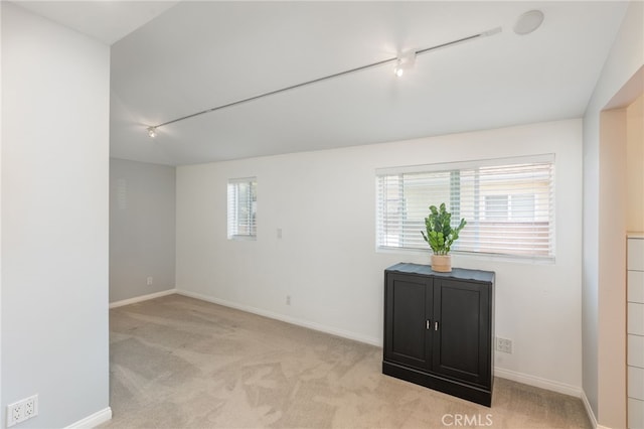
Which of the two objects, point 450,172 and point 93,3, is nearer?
point 93,3

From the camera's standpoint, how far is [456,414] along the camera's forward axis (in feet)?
7.29

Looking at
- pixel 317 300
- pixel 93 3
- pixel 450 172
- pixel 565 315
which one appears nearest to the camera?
pixel 93 3

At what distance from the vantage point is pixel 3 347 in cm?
164

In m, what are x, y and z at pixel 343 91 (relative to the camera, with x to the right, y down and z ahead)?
(0.19, -1.06, 2.64)

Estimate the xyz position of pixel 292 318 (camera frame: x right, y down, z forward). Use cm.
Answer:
(-39, 137, 405)

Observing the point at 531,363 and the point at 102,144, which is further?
the point at 531,363

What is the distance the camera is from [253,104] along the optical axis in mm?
3076

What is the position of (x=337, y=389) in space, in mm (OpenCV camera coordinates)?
(127, 1420, 2506)

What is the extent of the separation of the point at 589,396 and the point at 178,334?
12.7ft

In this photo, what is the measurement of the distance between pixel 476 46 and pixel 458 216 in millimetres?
1568

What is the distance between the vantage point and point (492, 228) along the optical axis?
2875mm

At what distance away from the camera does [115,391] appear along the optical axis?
8.03 ft

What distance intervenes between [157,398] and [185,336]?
121 centimetres

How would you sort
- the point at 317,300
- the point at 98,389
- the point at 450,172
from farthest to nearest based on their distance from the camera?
the point at 317,300
the point at 450,172
the point at 98,389

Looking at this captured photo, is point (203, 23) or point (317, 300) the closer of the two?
point (203, 23)

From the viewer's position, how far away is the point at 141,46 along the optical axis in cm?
246

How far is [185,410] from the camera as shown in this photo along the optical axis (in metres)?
2.23

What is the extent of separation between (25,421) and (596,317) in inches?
138

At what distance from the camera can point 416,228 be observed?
327cm

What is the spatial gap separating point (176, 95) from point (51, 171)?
1632 mm

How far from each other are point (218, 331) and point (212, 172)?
8.22 ft

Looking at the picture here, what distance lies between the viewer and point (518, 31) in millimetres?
1783
